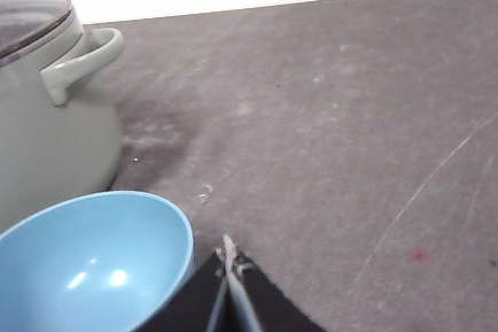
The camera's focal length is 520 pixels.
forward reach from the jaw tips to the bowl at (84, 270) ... 5.7 inches
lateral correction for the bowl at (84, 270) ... Left
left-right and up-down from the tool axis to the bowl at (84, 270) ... Left by 3.3 inches / down by 3.8 inches
